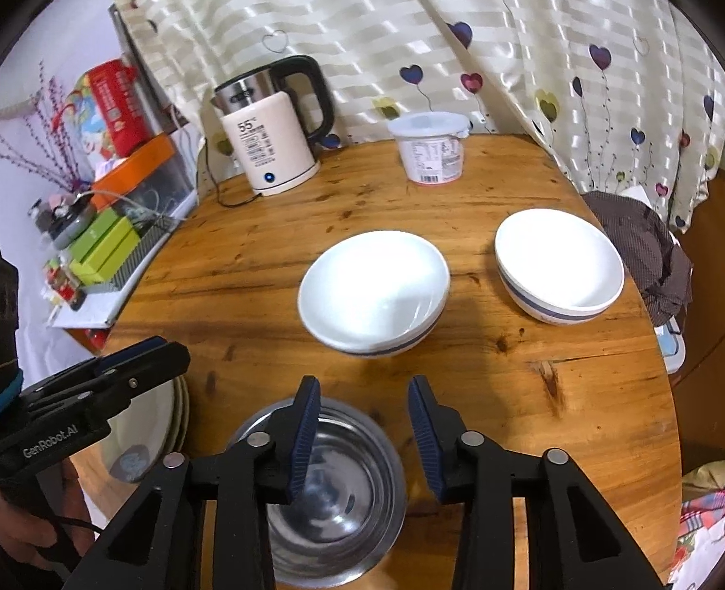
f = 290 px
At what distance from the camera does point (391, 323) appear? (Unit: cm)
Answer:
That's 21.8 cm.
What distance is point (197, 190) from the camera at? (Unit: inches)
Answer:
Maybe 23.5 in.
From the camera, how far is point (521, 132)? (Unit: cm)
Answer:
Roughly 48.5 cm.
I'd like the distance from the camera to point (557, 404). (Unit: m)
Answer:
Looks like 0.169 m.
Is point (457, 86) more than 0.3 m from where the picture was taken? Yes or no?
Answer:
Yes
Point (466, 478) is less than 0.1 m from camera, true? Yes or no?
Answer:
Yes
